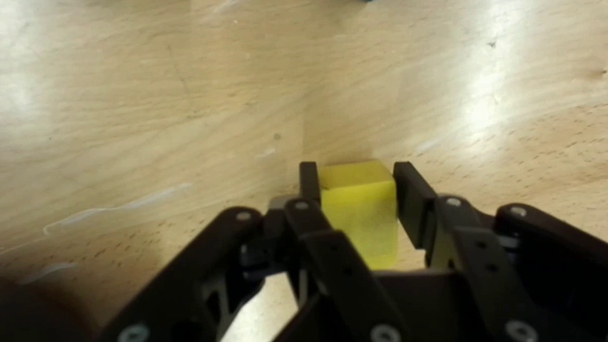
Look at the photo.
The distance between the lens and the spot at pixel (x=49, y=94) is 0.178 meters.
The distance between the lens and the spot at pixel (x=459, y=147) is 0.194 meters.
The distance between the lens and the spot at pixel (x=142, y=226) is 0.197 meters.
The distance between the lens and the spot at pixel (x=482, y=190) is 0.200 meters.
